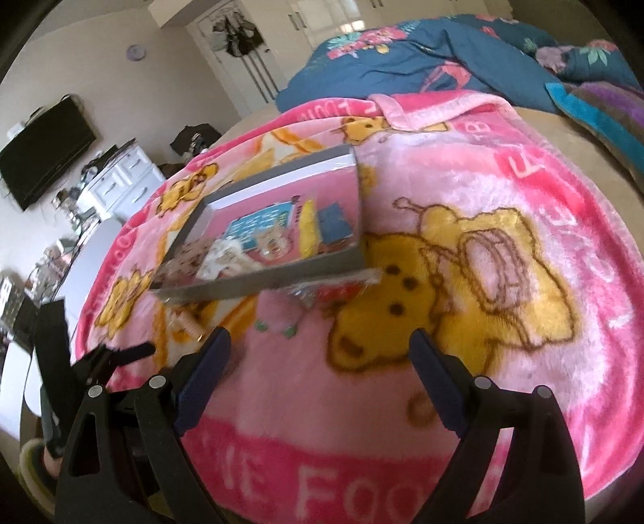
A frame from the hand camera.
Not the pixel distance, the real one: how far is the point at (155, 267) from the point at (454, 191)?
Around 524 mm
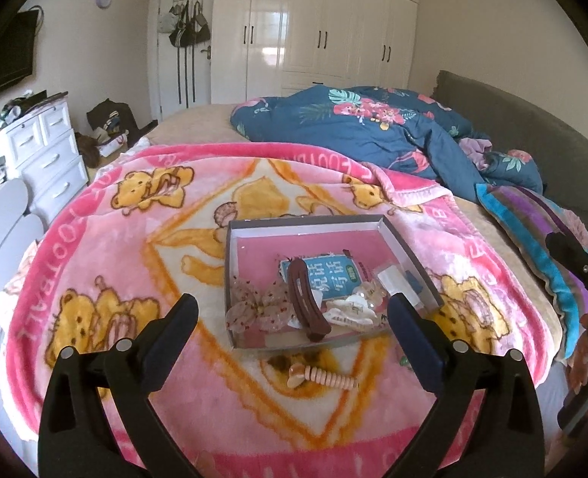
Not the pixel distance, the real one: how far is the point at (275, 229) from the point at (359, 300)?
Around 198 mm
